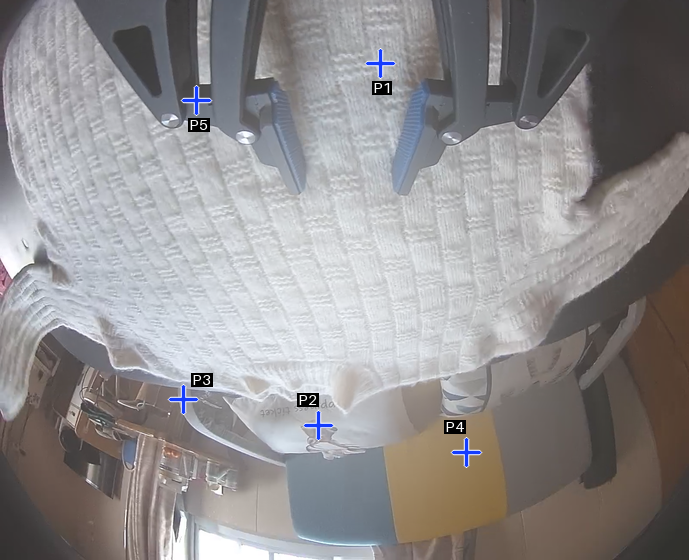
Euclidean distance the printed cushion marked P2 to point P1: 76.4 cm.
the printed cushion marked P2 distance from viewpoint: 62.0 cm.
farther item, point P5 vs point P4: Point P4.
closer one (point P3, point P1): Point P1.
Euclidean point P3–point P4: 85.0 cm.
